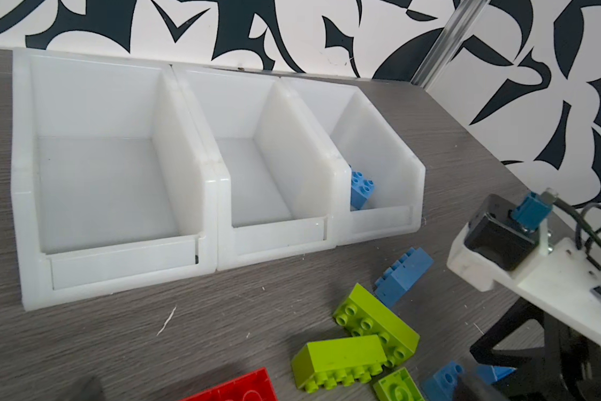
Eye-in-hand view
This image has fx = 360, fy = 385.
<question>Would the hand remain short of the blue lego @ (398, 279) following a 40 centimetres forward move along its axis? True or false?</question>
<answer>False</answer>
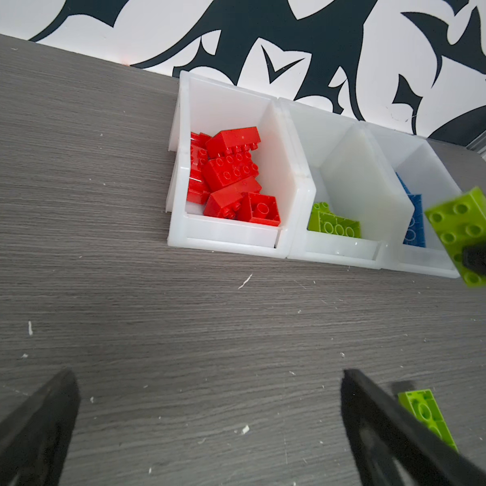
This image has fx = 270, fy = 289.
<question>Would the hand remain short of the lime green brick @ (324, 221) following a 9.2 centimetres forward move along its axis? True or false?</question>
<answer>True</answer>
